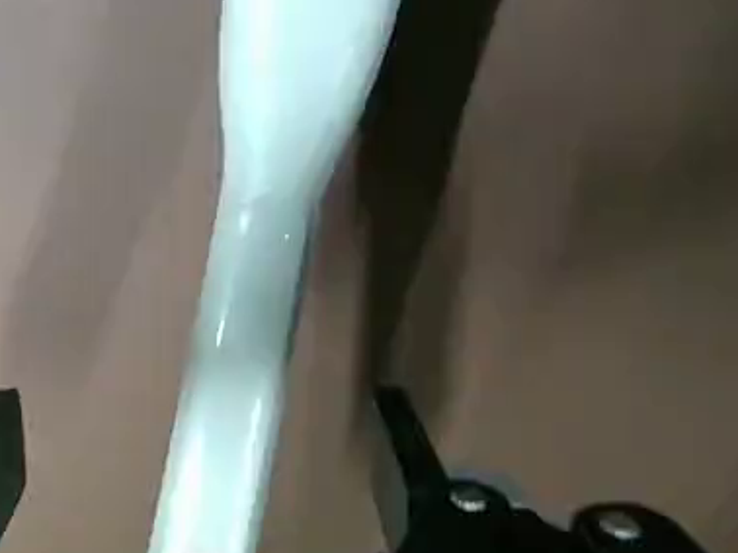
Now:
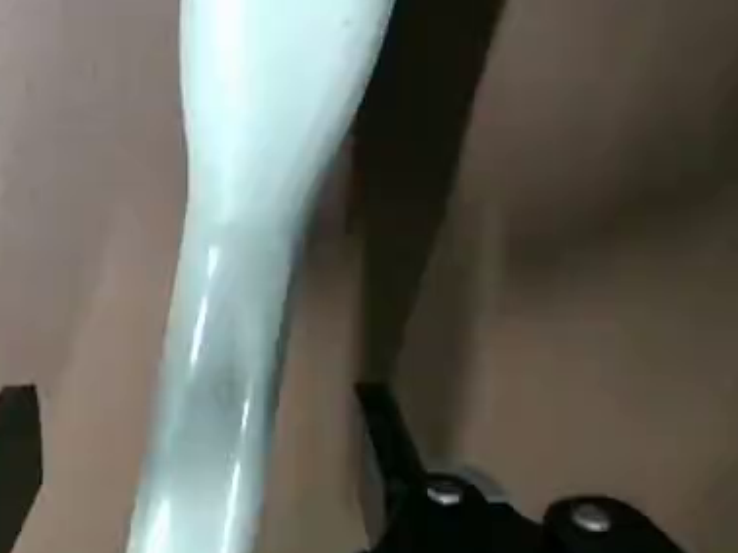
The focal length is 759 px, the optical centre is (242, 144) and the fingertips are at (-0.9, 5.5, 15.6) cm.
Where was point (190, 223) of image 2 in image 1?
[224, 200]
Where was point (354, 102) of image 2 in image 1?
[367, 87]
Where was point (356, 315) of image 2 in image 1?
[359, 307]
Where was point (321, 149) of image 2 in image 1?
[339, 126]
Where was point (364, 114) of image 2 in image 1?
[374, 99]
